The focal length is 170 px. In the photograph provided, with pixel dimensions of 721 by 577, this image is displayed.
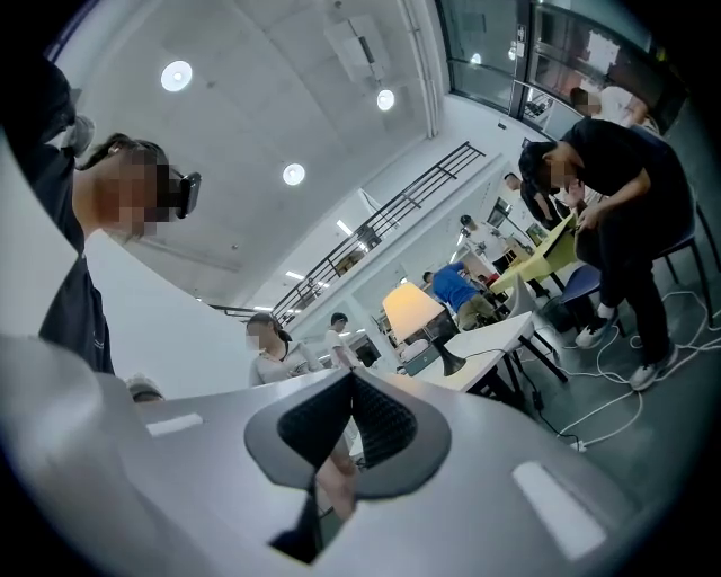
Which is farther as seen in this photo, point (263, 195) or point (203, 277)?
point (203, 277)

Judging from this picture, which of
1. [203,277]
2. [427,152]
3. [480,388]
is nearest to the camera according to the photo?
[480,388]

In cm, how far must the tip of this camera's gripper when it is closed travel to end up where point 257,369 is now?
106.9

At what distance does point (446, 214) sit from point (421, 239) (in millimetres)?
789

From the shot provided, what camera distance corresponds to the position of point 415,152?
4051 millimetres

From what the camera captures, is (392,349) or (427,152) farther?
(427,152)

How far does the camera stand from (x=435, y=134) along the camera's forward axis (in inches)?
150.78

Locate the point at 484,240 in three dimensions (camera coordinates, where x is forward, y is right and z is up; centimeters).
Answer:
(206.9, 182.9, 62.9)

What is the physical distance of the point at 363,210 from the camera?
5.779 m

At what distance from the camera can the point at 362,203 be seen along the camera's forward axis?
5.500m

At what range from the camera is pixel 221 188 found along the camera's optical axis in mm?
3272

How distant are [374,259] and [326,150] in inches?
130.63

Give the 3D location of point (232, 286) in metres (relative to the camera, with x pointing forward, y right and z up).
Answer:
(5.500, -4.632, -0.089)

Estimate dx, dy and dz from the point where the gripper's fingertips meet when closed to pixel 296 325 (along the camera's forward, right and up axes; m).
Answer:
(4.153, -1.581, -1.015)

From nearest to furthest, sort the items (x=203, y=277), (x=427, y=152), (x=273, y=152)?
1. (x=273, y=152)
2. (x=427, y=152)
3. (x=203, y=277)

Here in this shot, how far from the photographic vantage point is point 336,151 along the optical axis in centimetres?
400.8

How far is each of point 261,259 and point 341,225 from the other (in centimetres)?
301.1

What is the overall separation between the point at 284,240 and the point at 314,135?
3.200 m

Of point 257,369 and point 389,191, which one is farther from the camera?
point 389,191

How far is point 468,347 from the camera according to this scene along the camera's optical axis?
624 mm

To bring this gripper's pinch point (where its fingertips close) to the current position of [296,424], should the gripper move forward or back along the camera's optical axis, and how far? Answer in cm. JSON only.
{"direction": "back", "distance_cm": 4.6}

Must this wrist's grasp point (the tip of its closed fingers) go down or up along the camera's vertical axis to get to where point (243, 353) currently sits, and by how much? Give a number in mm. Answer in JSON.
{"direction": "down", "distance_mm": 802}

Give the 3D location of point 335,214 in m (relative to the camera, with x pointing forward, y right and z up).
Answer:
(5.342, -0.733, 2.297)

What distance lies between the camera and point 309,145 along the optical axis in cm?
360.5

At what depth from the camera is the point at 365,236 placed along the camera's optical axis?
13.913 feet

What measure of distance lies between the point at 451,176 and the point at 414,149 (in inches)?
62.78

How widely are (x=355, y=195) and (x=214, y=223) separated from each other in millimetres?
4298
